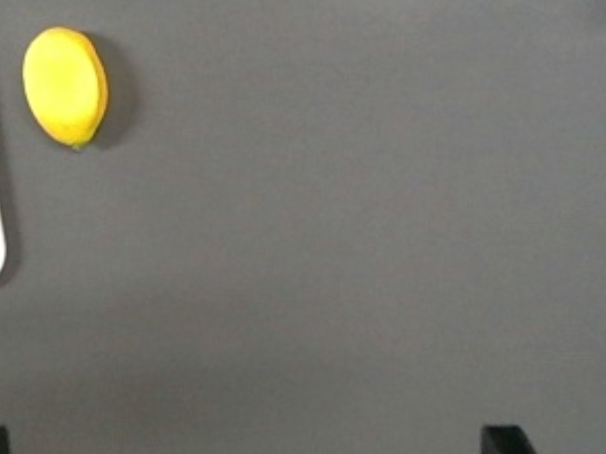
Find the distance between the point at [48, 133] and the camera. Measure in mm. 602
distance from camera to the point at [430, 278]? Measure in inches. 24.5
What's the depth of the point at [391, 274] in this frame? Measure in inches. 24.5
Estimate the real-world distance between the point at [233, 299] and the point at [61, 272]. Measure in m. 0.136
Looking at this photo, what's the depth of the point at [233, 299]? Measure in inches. 24.8
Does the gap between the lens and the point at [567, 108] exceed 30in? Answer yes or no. No
